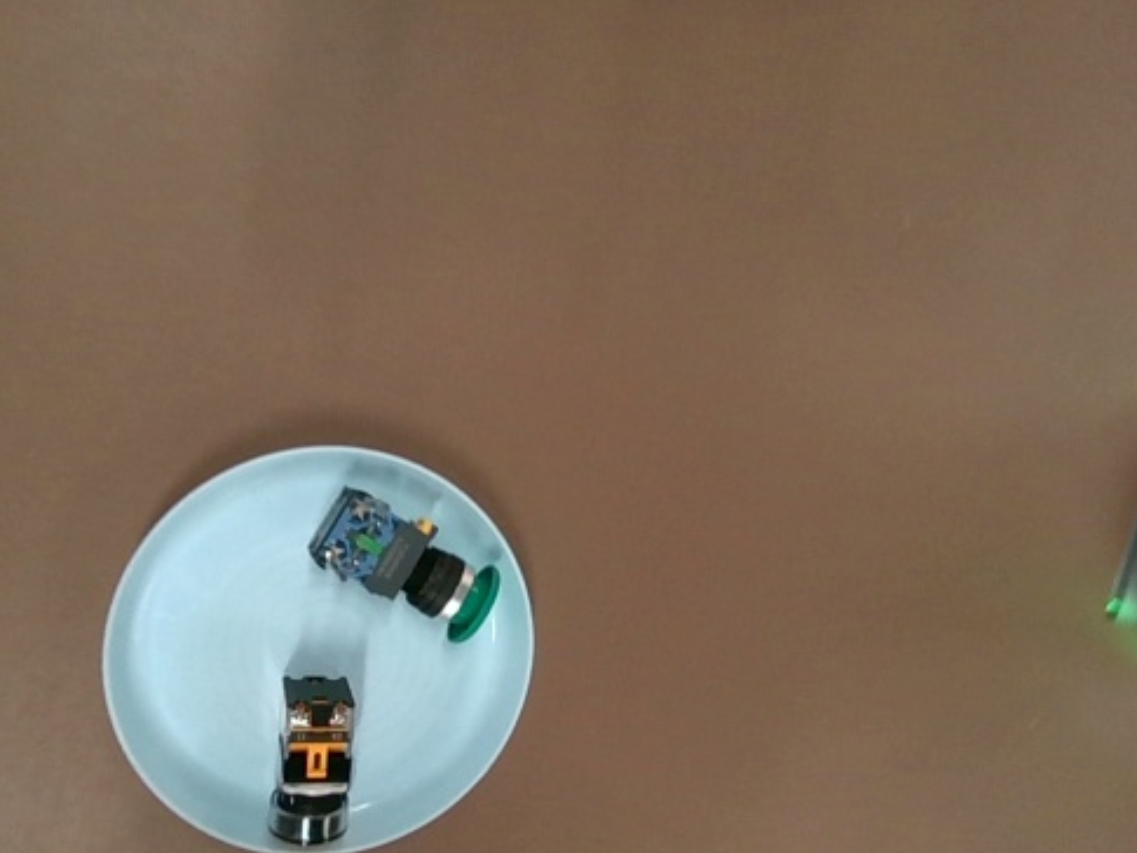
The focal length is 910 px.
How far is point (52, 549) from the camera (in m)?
0.373
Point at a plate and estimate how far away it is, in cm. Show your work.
Location: (221, 610)
Edges: (104, 652), (533, 652)
Size in the image = 533 - 104 = 429 px
Real size ≈ 18.5 cm
Depth = focal length × real size / size in the image = 910 × 18.5 / 429 = 39.2 cm
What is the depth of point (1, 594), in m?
0.370
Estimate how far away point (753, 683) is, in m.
0.477
